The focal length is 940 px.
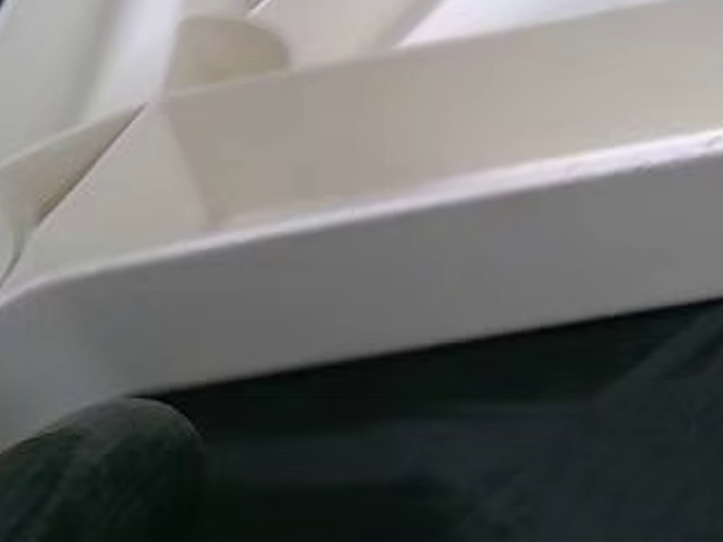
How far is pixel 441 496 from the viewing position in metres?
0.14

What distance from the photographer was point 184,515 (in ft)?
0.32

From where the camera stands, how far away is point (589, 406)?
151 mm

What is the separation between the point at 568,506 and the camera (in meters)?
0.14

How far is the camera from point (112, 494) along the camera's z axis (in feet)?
0.25

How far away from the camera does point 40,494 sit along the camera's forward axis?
0.240 ft

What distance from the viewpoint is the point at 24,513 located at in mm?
71

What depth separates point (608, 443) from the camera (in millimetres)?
146
